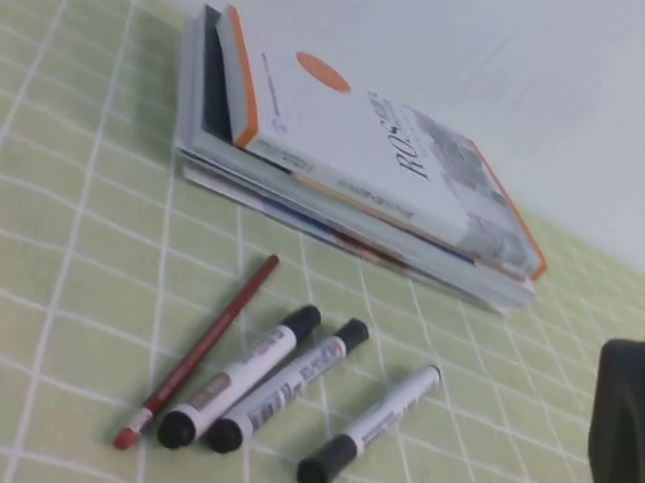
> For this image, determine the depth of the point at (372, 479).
Depth: 39.6cm.
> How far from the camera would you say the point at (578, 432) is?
Roughly 55.7cm from the viewpoint.
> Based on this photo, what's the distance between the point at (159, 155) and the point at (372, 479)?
I'd say 24.2cm.
